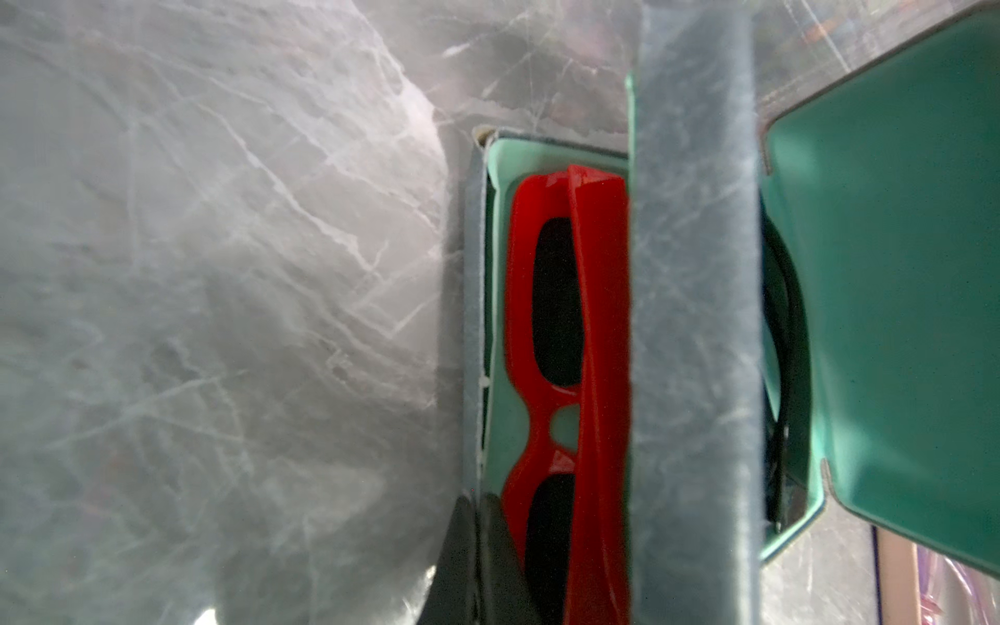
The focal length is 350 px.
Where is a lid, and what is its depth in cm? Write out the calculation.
Pixel: (880, 185)
Endpoints: (880, 61), (880, 524)
Apparent span = 524 − 61 = 463 px
Real span ≈ 15.9 cm
Distance = focal length × real span ÷ apparent span = 350 × 15.9 ÷ 463 = 12.0 cm
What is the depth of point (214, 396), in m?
0.085
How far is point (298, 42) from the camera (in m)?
0.098
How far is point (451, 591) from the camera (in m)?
0.063
